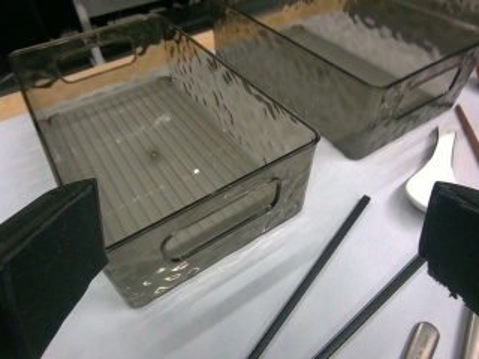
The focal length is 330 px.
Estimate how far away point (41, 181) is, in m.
0.30
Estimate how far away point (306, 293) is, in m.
0.22
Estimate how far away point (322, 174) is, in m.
0.29
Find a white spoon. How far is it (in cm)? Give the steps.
Location: (436, 171)
Endpoints: (427, 165), (454, 180)
Apparent span = √((454 − 427)² + (180 − 165)²) = 31 px
Physical span ≈ 2.4 cm
Distance = focal length × physical span ÷ apparent span = 330 × 2.4 ÷ 31 = 25.5 cm
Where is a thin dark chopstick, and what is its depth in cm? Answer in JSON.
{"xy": [285, 313], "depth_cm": 20.6}
